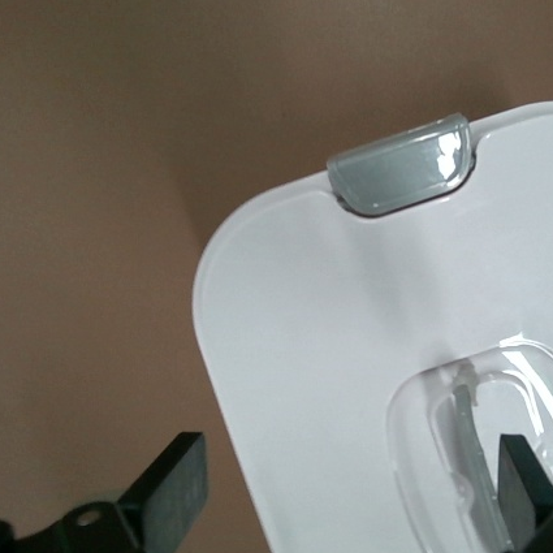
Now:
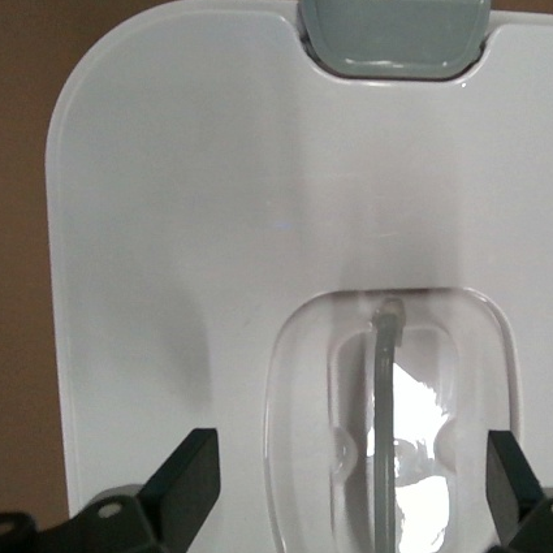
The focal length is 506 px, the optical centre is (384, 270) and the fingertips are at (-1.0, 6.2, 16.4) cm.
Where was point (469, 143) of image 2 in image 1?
[487, 231]
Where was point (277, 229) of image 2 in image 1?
[364, 339]
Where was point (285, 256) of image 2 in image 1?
[376, 357]
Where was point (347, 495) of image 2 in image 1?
[473, 521]
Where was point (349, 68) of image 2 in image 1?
[378, 209]
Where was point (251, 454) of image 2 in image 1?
[393, 505]
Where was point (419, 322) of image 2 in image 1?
[492, 377]
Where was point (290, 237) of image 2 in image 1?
[375, 342]
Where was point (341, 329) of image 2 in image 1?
[433, 397]
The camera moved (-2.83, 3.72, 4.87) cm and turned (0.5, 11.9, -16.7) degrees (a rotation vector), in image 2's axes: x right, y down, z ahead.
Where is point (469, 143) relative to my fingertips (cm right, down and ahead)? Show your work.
In image 1: (487, 231)
Lens distortion: small
Corrected for the turn = (487, 231) rotated by (-0.5, -11.9, 16.7) degrees = (388, 252)
Parallax in y = 252 - 143 = 109 px
Pixels from centre = 252 - 270 = -18 px
Depth = (focal length * move down - pixels from centre * move ahead) / parallax = (506 * 3.72 - (-18) * 4.87) / 109 = (1882.32 - (-87.66)) / 109 = 1969.98 / 109 = 18.1 cm
Right of the camera = (x - centre x) * depth / focal length = (469 - 384) * 18.1 / 506 = 3.0 cm
Down from the camera = (y - centre y) * depth / focal length = (143 - 270) * 18.1 / 506 = -4.5 cm
From the fingertips = (right, down, depth) - fingertips = (3.0, -4.5, 18.1) - (-1.0, 6.2, 16.4) = (4.0, -10.7, 1.7) cm
Between the fingers? no
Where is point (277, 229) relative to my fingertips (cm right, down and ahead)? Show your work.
In image 1: (364, 339)
Lens distortion: small
Corrected for the turn = (364, 339) rotated by (-0.5, -11.9, 16.7) degrees = (237, 321)
Parallax in y = 321 - 229 = 92 px
Pixels from centre = 321 - 270 = 51 px
Depth = (focal length * move down - pixels from centre * move ahead) / parallax = (506 * 3.72 - 51 * 4.87) / 92 = (1882.32 - 248.37) / 92 = 1633.95 / 92 = 17.8 cm
Right of the camera = (x - centre x) * depth / focal length = (277 - 384) * 17.8 / 506 = -3.8 cm
Down from the camera = (y - centre y) * depth / focal length = (229 - 270) * 17.8 / 506 = -1.4 cm
From the fingertips = (right, down, depth) - fingertips = (-3.8, -1.4, 17.8) - (-1.0, 6.2, 16.4) = (-2.8, -7.6, 1.4) cm
Between the fingers? no
